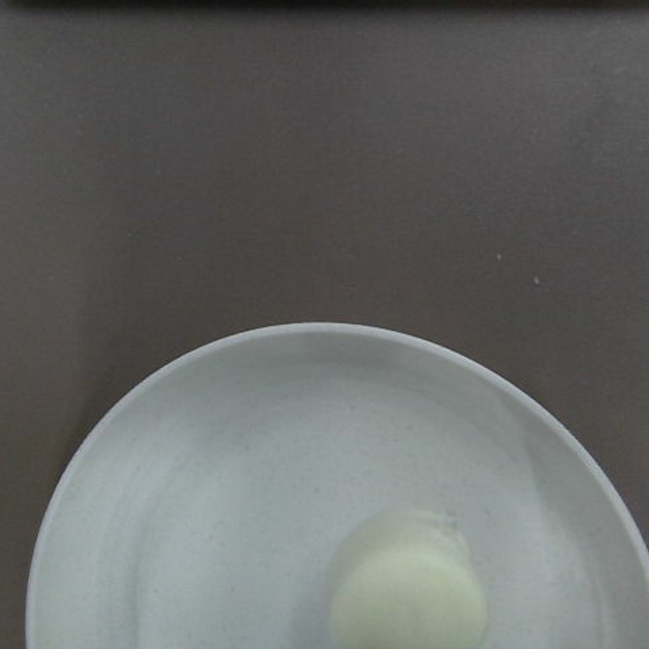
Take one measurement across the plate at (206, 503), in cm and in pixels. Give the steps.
True size ≈ 17.4 cm
Edges: (58, 486), (611, 486)
Apparent size = 611 - 58 = 553 px
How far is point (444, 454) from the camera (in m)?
0.21
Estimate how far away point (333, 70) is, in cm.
22.3
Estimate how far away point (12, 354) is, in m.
0.24
